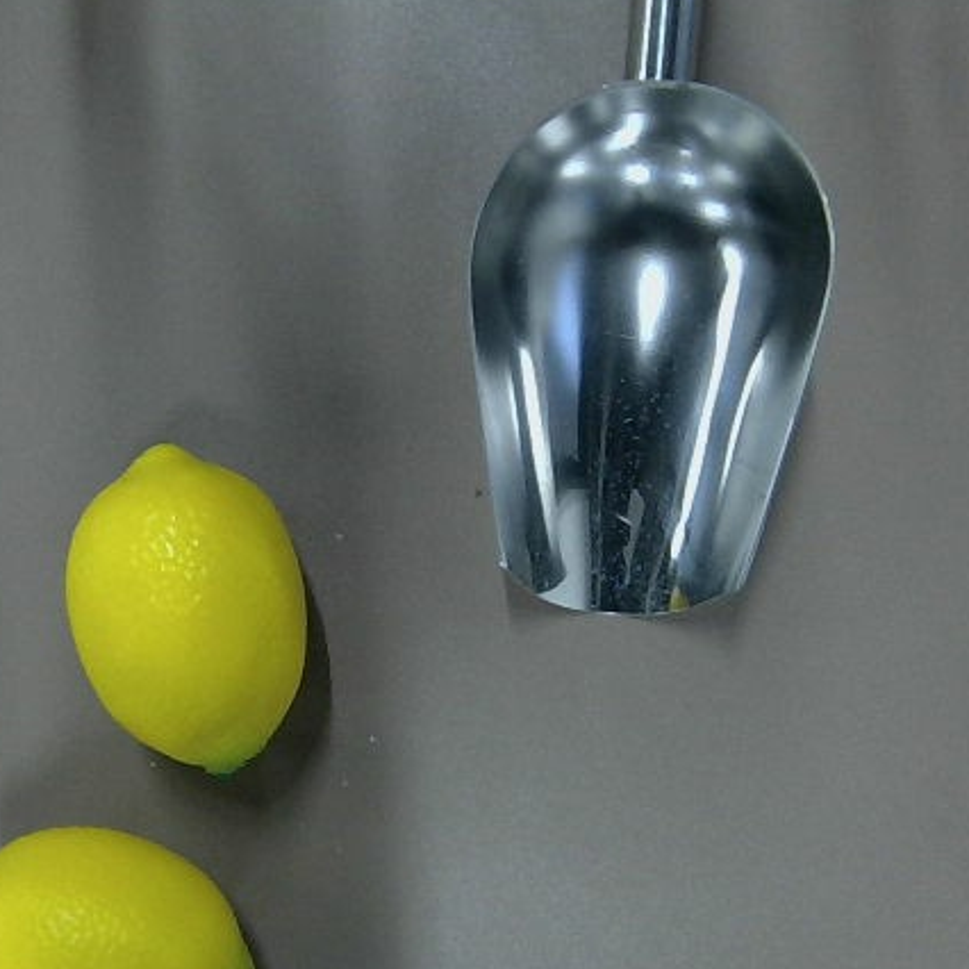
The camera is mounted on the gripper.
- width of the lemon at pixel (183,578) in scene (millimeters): 70
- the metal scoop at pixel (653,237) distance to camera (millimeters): 282
